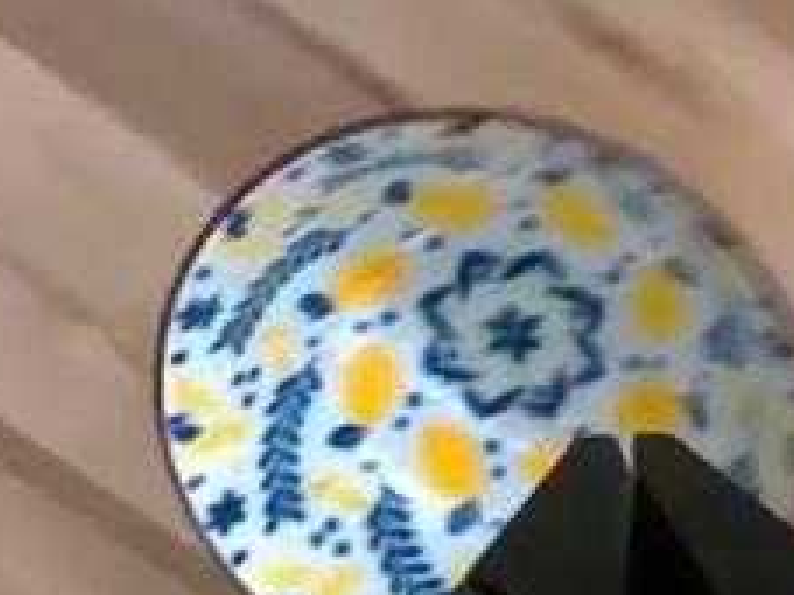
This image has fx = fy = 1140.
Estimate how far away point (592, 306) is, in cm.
24.2
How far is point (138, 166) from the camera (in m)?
0.26
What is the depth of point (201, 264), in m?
0.20
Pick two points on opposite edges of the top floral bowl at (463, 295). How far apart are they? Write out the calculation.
Actual span ≈ 11.5 cm
Edge pixels: (170, 465), (754, 259)
Apparent span = √((754 - 170)² + (465 - 259)²) = 619 px
